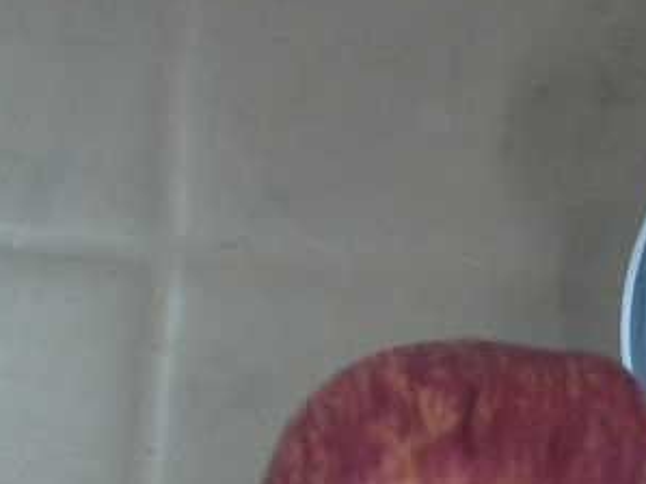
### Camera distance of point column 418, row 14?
0.332 m

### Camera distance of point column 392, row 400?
0.127 m

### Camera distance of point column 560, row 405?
0.124 m

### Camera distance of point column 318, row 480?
0.124 m

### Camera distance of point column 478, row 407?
0.124 m

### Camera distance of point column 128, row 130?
0.339 m

